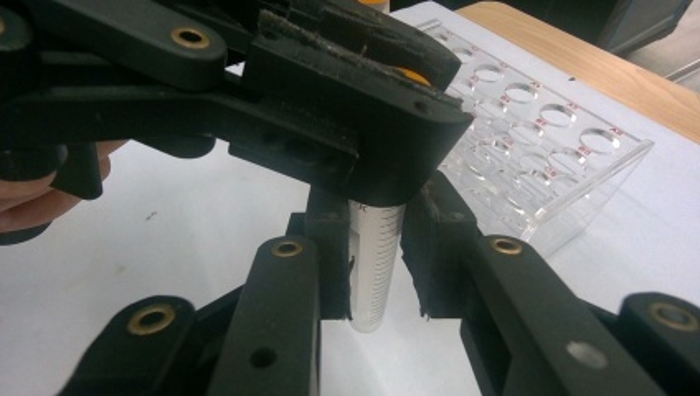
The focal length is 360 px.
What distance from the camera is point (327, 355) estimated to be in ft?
0.596

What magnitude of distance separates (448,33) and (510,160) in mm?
118

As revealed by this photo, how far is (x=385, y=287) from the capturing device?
12.8 cm

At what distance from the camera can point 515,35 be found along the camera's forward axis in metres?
0.413

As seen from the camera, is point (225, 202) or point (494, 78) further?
point (225, 202)

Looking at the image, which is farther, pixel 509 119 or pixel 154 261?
pixel 154 261

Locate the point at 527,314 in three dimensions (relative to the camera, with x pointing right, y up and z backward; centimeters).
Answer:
(3.1, -2.0, -6.3)

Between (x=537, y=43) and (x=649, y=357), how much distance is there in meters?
0.422

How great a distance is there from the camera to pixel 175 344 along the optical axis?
0.060 m

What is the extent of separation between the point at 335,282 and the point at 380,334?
11.3 cm

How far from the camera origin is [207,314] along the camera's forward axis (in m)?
0.078

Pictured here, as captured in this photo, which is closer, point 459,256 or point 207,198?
point 459,256

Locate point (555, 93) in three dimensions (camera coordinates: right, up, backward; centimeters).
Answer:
(11.3, 5.7, -19.5)

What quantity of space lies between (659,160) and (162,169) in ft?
1.192

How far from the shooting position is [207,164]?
10.65 inches

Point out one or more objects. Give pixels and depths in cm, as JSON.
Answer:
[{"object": "tube", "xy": [377, 264], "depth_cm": 11.5}]

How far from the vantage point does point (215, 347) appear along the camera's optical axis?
2.90 inches

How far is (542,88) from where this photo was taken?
0.199m
